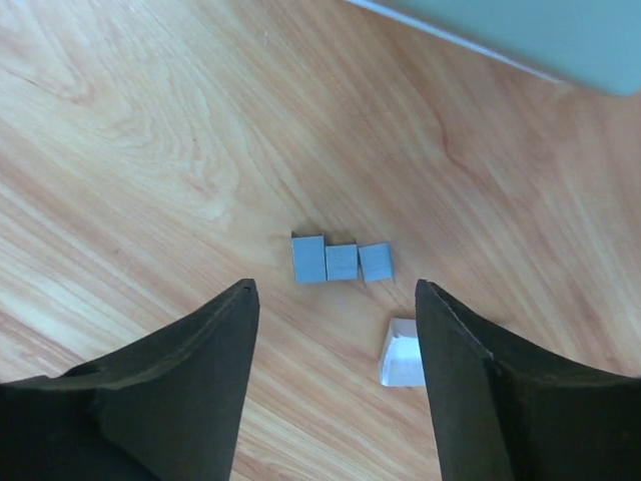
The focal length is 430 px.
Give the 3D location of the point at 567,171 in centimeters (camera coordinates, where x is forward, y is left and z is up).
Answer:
(16.2, -9.6, 2.7)

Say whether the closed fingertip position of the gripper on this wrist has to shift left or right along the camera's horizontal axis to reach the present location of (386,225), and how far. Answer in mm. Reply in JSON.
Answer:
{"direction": "right", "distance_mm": 26}

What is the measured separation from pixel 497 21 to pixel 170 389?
100 mm

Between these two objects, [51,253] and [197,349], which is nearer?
[197,349]

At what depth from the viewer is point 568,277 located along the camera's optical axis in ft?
0.613

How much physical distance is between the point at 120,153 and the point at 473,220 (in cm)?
13.5

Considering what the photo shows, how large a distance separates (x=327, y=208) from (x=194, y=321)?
0.077 m

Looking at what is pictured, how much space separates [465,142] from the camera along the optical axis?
155mm

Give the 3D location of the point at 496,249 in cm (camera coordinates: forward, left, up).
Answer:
(17.8, -7.4, -0.4)

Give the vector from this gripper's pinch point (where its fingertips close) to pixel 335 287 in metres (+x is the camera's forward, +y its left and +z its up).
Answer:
(0.035, -0.006, -0.003)

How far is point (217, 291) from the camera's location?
0.183 metres

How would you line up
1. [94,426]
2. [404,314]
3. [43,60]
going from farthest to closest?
[404,314]
[43,60]
[94,426]

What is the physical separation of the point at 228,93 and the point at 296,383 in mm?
138

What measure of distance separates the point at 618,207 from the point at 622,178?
0.013 metres

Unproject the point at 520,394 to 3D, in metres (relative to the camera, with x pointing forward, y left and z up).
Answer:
(0.061, -0.029, -0.022)

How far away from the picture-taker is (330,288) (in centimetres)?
18.4

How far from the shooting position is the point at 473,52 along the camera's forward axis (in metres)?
0.140

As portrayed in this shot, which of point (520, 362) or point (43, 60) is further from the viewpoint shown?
point (43, 60)

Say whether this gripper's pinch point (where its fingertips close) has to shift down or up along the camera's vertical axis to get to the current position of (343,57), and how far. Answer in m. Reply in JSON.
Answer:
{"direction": "up", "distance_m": 0.077}

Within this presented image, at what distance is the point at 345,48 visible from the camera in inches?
5.44

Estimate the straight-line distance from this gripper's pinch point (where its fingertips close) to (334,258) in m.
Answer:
0.024

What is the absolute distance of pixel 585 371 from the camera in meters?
0.071

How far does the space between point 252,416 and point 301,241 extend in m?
0.108

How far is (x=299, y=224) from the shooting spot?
169 millimetres

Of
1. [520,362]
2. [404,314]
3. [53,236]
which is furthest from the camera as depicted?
[404,314]

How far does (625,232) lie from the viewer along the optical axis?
17.7 cm
